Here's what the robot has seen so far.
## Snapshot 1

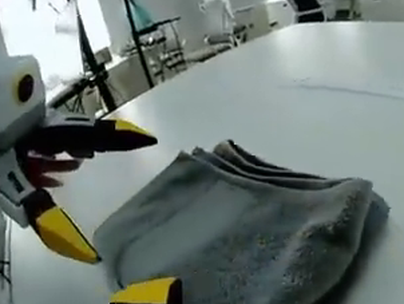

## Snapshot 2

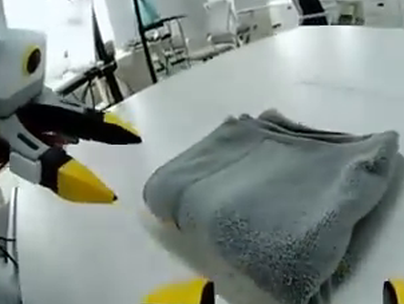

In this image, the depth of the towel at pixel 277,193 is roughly 20 cm.
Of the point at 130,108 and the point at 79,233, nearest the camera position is the point at 79,233.
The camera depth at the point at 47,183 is 20 cm.
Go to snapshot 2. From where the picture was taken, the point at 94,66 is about 78 cm away.
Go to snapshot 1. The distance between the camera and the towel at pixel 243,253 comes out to 16 cm.
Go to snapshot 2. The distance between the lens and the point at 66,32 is 98 cm.
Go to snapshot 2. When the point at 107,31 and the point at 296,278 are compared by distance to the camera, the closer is the point at 296,278.
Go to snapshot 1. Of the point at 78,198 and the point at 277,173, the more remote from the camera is the point at 78,198.
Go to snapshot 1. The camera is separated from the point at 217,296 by 15 cm.
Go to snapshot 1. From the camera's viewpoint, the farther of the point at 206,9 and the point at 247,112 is the point at 206,9.
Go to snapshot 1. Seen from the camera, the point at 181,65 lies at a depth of 316 cm.
